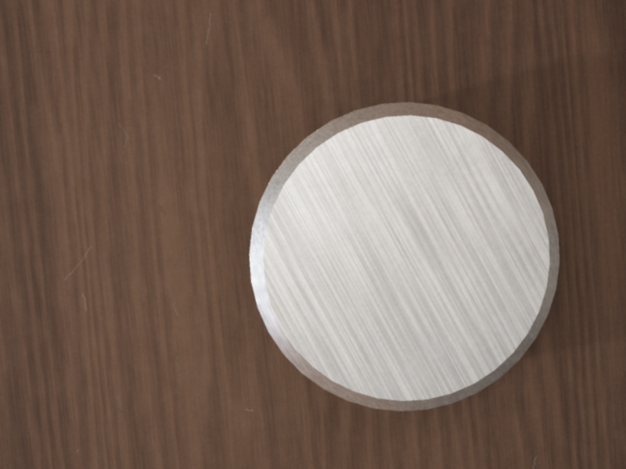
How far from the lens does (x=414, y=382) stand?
197 mm

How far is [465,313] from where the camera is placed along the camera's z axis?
0.20m

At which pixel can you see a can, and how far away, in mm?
[404,256], 195 mm

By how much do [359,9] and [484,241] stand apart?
8.4cm

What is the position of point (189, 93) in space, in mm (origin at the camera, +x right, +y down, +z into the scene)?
(-39, -44, 227)

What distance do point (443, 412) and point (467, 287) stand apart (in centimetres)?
5.7

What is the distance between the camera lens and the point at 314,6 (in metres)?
0.23

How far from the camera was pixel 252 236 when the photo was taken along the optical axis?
19.8 centimetres

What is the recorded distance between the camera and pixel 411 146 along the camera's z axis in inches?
7.61

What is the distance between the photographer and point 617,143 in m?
0.23

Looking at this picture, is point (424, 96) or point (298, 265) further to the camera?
point (424, 96)

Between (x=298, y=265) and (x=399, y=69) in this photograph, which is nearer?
(x=298, y=265)

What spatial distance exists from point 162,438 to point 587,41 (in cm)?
18.4

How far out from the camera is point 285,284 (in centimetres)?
19.5

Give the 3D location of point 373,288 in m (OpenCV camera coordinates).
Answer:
(0.016, 0.014, 0.195)

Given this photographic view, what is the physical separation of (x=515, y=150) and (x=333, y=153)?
49 mm

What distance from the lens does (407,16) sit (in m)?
0.23
